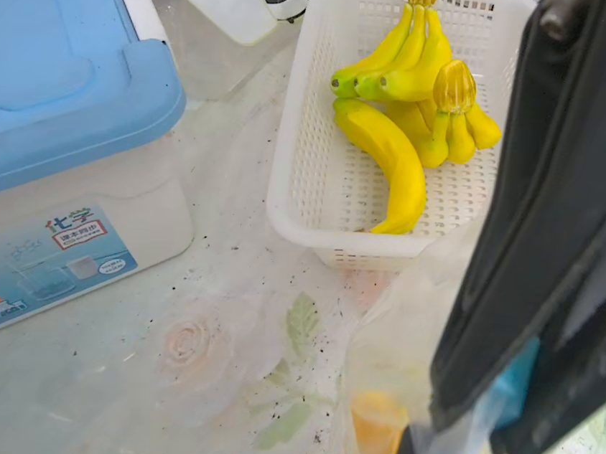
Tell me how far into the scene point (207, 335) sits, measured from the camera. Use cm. 44.9 centimeters
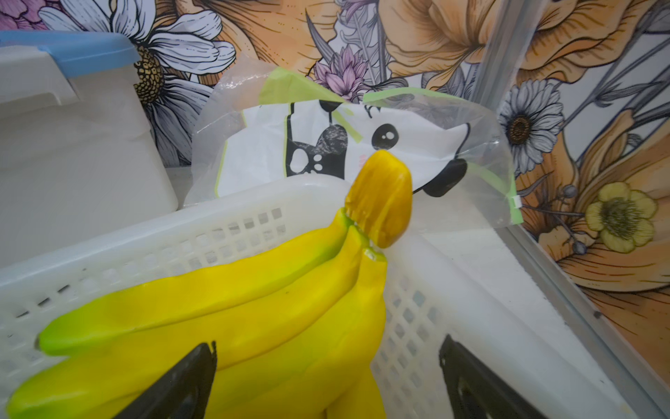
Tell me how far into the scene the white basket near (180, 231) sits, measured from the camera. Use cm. 16.3 centimeters
